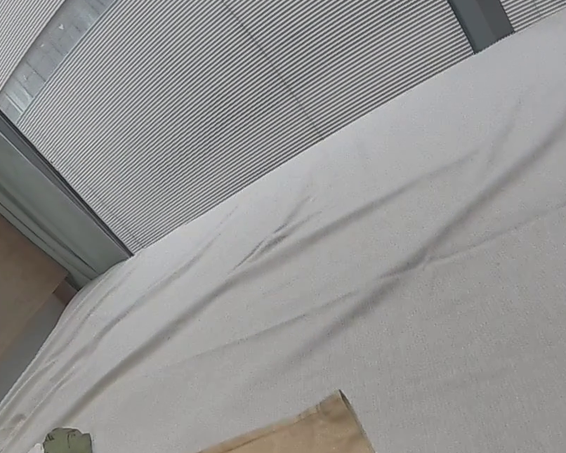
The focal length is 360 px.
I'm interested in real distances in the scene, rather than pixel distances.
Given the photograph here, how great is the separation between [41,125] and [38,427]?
1.050 metres

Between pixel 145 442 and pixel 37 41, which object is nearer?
pixel 145 442

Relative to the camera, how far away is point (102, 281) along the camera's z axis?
1.151 metres

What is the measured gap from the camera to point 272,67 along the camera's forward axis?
106.2cm

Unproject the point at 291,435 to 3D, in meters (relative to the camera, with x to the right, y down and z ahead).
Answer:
(0.016, 0.172, 0.281)

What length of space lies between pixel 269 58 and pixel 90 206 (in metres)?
0.792

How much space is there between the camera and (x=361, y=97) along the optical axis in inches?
42.56

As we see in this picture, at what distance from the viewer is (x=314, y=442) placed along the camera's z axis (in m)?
0.265

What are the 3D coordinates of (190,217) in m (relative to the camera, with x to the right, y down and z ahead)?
(-0.308, -0.037, 1.231)

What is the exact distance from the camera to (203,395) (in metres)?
0.385

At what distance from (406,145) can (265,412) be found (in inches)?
20.27

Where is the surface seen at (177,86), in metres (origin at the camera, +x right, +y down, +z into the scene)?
(-0.295, -0.436, 1.080)

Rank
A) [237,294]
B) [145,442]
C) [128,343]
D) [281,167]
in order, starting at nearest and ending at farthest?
1. [145,442]
2. [237,294]
3. [128,343]
4. [281,167]

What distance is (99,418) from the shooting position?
44.9cm

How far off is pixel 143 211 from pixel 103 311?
46.5 centimetres

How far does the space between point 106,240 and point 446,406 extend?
1.217 meters

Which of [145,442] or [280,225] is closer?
[145,442]

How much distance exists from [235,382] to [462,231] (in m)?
0.294

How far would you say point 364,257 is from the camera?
1.490 ft

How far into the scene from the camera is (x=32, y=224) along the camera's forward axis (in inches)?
44.06

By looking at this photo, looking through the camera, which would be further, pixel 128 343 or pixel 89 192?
pixel 89 192

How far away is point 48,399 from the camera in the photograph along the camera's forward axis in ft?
1.944

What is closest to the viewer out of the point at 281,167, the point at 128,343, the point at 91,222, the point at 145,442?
the point at 145,442
